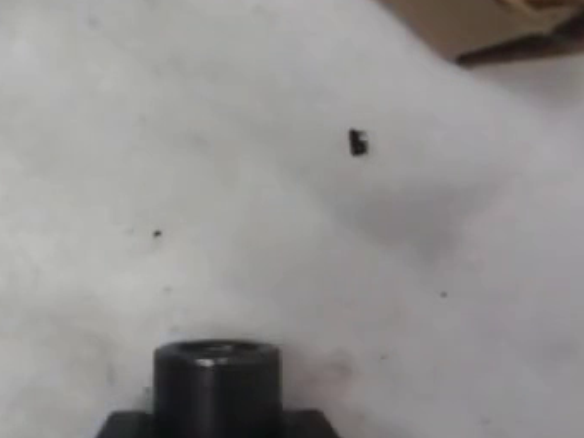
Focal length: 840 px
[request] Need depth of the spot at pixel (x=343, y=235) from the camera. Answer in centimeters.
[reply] About 13.4 centimeters
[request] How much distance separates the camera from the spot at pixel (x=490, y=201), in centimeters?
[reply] About 13.7 centimeters
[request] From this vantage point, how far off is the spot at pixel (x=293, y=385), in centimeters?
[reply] About 13.4 centimeters
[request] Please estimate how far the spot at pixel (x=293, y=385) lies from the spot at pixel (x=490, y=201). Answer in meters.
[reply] About 0.043 meters
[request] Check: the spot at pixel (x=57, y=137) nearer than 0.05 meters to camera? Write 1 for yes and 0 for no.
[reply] 0
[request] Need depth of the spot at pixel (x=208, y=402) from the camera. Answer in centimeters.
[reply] About 10.4 centimeters
